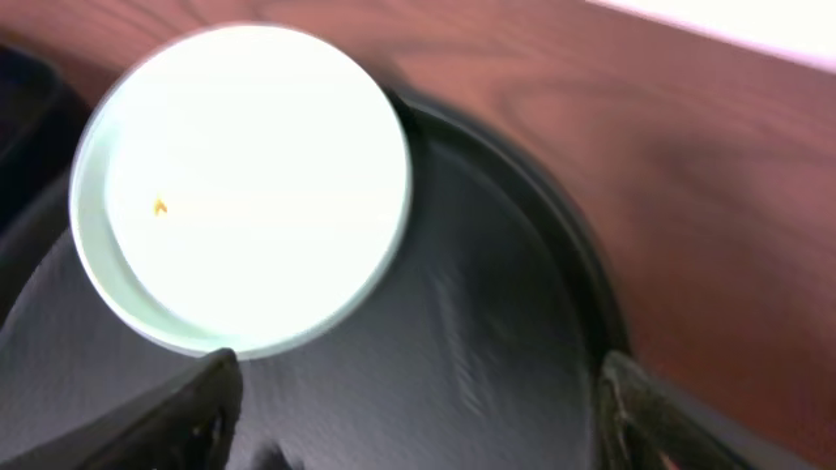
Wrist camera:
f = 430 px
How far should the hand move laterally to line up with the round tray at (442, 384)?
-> right by 1.4 cm
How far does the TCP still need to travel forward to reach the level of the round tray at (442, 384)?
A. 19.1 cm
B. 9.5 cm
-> B. 9.5 cm
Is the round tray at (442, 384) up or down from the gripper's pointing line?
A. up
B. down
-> B. down
